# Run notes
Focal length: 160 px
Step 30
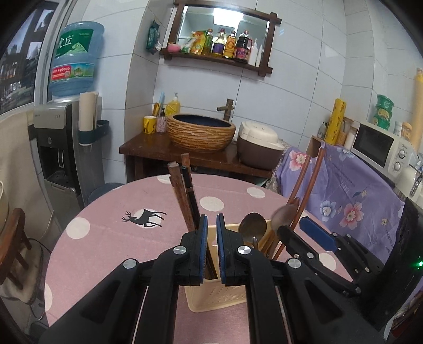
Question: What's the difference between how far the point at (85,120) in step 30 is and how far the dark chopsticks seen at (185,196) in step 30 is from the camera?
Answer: 36.0 cm

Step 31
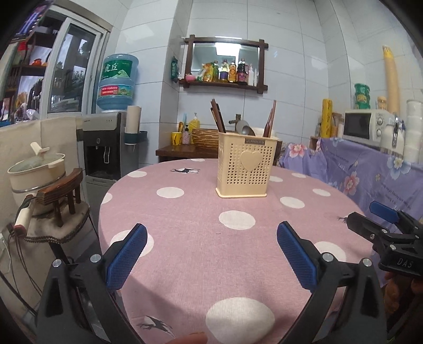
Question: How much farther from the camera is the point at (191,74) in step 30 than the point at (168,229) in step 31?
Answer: 68.6 cm

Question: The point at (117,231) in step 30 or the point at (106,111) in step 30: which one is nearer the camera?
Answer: the point at (117,231) in step 30

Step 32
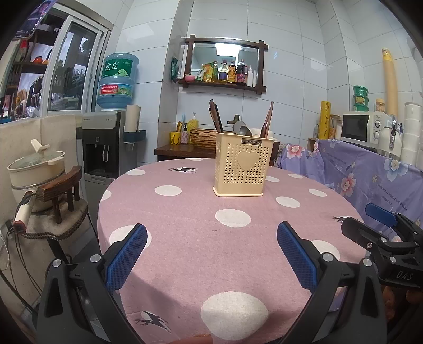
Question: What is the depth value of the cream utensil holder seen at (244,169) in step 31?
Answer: 38.1 cm

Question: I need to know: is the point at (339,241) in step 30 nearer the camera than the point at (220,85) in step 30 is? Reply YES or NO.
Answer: YES

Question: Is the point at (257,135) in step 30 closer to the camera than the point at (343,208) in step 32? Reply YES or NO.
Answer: NO

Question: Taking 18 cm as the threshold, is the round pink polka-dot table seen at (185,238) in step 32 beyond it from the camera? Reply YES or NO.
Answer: YES

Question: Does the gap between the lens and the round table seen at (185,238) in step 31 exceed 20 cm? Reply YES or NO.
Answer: YES

